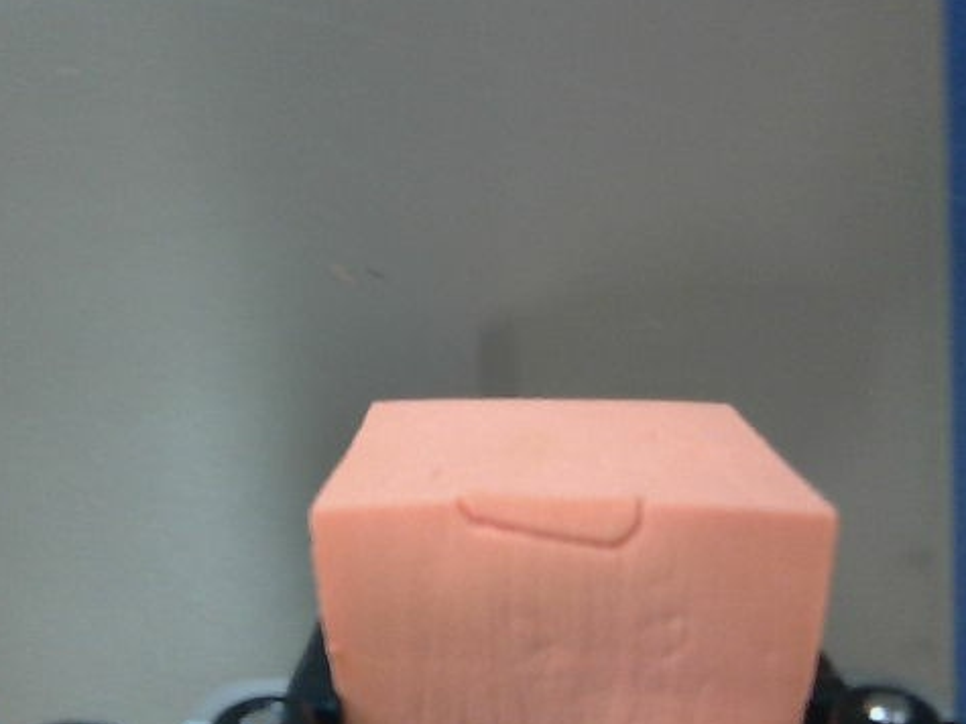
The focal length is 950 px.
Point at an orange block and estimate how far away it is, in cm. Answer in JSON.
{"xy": [572, 588], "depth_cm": 11.1}
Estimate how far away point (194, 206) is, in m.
0.188
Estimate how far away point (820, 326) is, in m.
0.181
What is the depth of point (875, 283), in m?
0.178
